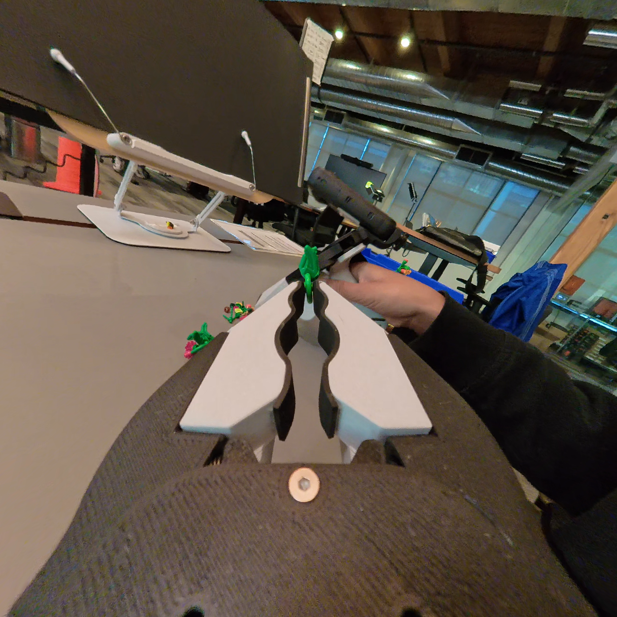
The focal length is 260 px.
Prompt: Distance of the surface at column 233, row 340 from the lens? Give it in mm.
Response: 91 mm

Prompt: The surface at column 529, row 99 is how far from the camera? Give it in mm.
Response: 3446 mm

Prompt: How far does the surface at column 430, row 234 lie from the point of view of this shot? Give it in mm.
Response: 1666 mm

